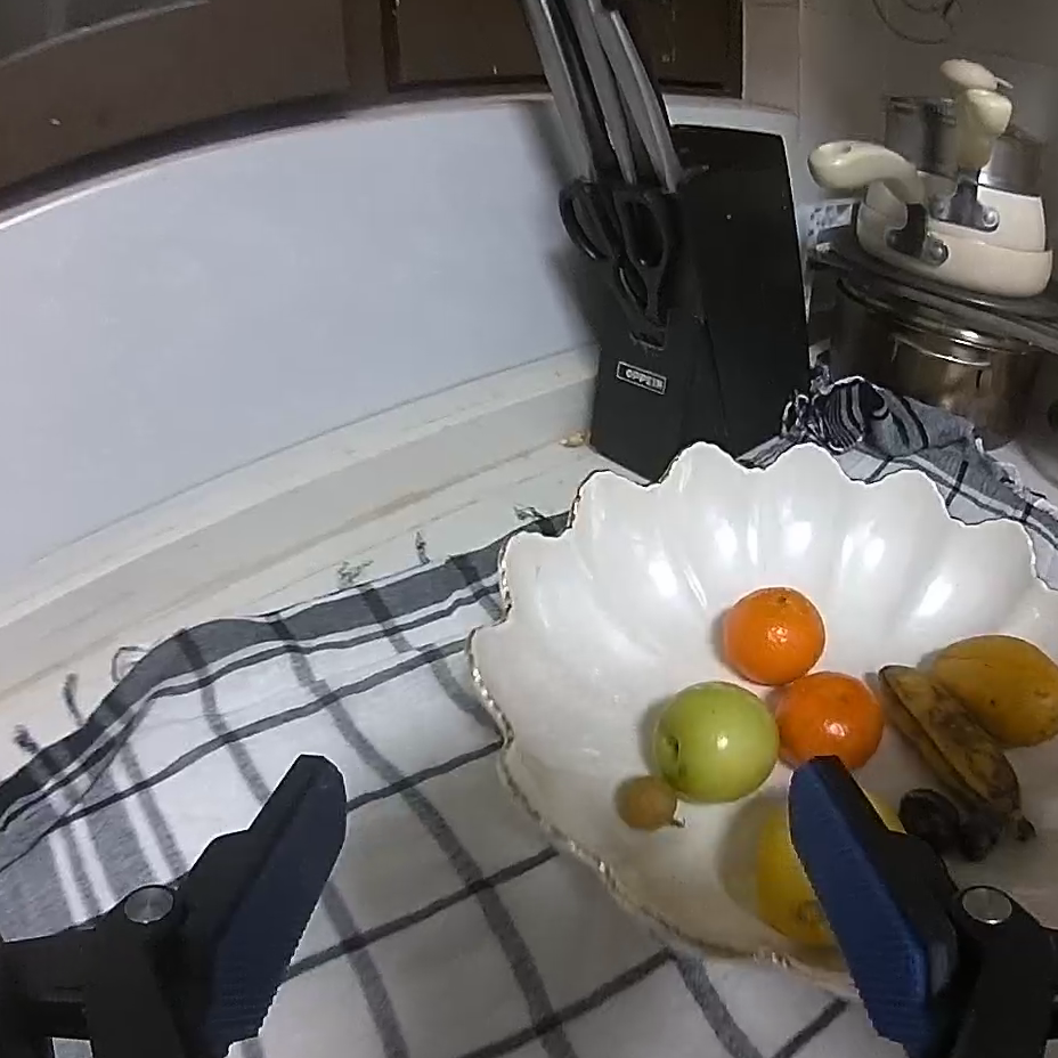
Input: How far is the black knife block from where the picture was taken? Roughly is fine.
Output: 395 millimeters
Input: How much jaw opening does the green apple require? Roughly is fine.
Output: 48 millimeters
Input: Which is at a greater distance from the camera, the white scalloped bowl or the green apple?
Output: The white scalloped bowl
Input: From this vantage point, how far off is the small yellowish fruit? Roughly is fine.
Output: 254 millimeters
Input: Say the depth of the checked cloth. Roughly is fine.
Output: 216 millimeters
